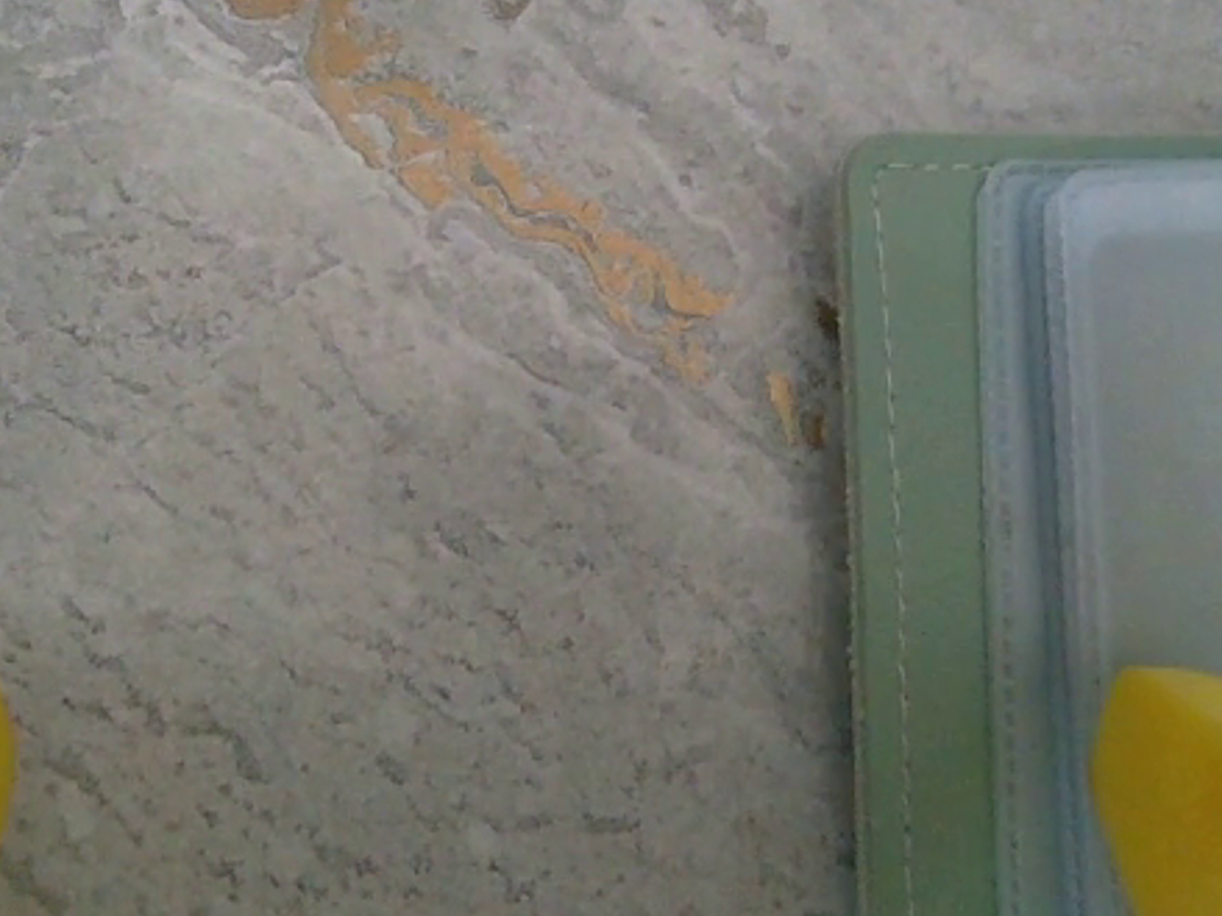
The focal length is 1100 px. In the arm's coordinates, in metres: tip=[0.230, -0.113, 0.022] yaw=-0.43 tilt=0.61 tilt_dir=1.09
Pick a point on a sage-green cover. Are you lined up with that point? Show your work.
Sage-green cover: pixel (925, 828)
Where the gripper would land if lowered vertically: (545, 709)
Offset right in the picture: about 0.034 m
Offset up in the picture: about -0.009 m
Picture right, in the arm's axes = (cos(yaw), sin(yaw)) = (cos(-0.43), sin(-0.43)) = (0.909, -0.417)
Picture up, in the arm's axes = (-sin(yaw), cos(yaw)) = (0.417, 0.909)
Move = offset right * picture right + offset up * picture up = 0.034 * (0.909, -0.417) + (-0.009) * (0.417, 0.909) = (0.027, -0.022) m
New position = tip + move = (0.230, -0.113) + (0.027, -0.022) = (0.257, -0.135) m
Distance to move = sqrt(0.027^2 + (-0.022)^2) = 0.035 m
Lined up (within 0.02 m)? 0.035 >= 0.02, so no
